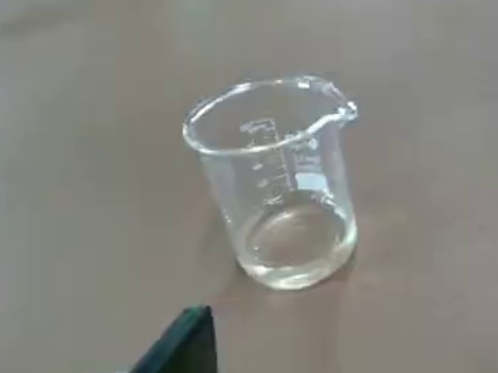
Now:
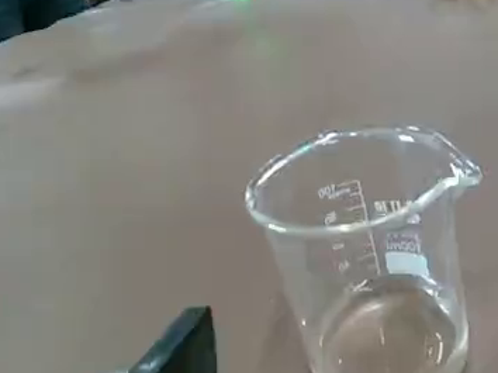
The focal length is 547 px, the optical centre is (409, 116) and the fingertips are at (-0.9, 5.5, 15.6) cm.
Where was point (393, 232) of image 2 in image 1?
[299, 156]
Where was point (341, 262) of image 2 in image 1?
[260, 179]
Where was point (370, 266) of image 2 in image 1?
[284, 184]
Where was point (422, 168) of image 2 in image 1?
[316, 107]
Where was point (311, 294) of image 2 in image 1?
[236, 200]
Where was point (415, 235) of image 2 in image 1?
[317, 159]
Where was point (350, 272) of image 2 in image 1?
[268, 187]
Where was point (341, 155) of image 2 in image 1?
[256, 100]
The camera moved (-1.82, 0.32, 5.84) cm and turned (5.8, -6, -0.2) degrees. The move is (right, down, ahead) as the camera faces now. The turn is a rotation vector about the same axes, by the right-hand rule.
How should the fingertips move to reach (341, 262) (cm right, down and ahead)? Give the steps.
Match in image 1: (260, 179)
Lens distortion: small
Corrected for the turn = (260, 179) rotated by (-5.8, 6, 0.2) degrees = (318, 233)
Parallax in y = 233 - 262 = -29 px
Pixels from centre = 233 - 116 = 117 px
Depth = (focal length * move down - pixels from centre * move ahead) / parallax = (547 * 0.32 - 117 * 5.84) / (-29) = (175.04 - 683.28) / (-29) = -508.24 / (-29) = 17.5 cm
Right of the camera = (x - centre x) * depth / focal length = (341 - 409) * 17.5 / 547 = -2.2 cm
Down from the camera = (y - centre y) * depth / focal length = (262 - 116) * 17.5 / 547 = 4.7 cm
From the fingertips = (right, down, depth) - fingertips = (-2.2, 4.7, 17.5) - (-0.9, 5.5, 15.6) = (-1.3, -0.8, 1.9) cm
Would closing now pinch that exact spot? no
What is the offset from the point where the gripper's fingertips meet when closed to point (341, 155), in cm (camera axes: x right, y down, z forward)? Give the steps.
Match in image 1: (256, 100)
Lens distortion: small
Corrected for the turn = (256, 100) rotated by (-5.8, 6, 0.2) degrees = (316, 155)
Parallax in x = 316 - 341 = -25 px
Pixels from centre = 316 - 409 = -93 px
Depth = (focal length * move right - pixels from centre * move ahead) / parallax = (547 * (-1.82) - (-93) * 5.84) / (-25) = (-995.54 - (-543.12)) / (-25) = -452.42 / (-25) = 18.1 cm
Right of the camera = (x - centre x) * depth / focal length = (341 - 409) * 18.1 / 547 = -2.3 cm
Down from the camera = (y - centre y) * depth / focal length = (155 - 116) * 18.1 / 547 = 1.3 cm
From the fingertips = (right, down, depth) - fingertips = (-2.3, 1.3, 18.1) - (-0.9, 5.5, 15.6) = (-1.4, -4.2, 2.5) cm
Would closing now pinch that exact spot? no
